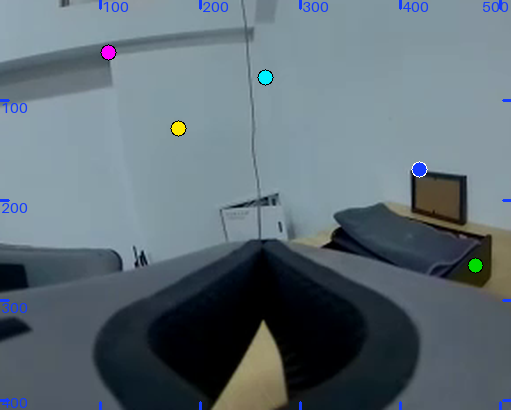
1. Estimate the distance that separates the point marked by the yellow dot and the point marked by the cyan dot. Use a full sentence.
distance from the point marked by the yellow dot to the point marked by the cyan dot is roughly 18.5 inches
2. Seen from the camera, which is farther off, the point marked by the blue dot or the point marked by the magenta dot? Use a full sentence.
Comparing the point marked by the magenta dot and the point marked by the blue dot, the more distant object is the point marked by the magenta dot.
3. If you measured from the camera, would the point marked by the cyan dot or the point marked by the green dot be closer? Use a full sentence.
Looking at the point marked by the cyan dot and the point marked by the green dot, what sits nearer the lens is the point marked by the green dot.
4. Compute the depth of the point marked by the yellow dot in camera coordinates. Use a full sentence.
The depth of the point marked by the yellow dot is 42.8 inches.
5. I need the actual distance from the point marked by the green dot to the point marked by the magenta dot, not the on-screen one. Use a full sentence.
The straight-line distance between the point marked by the green dot and the point marked by the magenta dot is 53.2 inches.
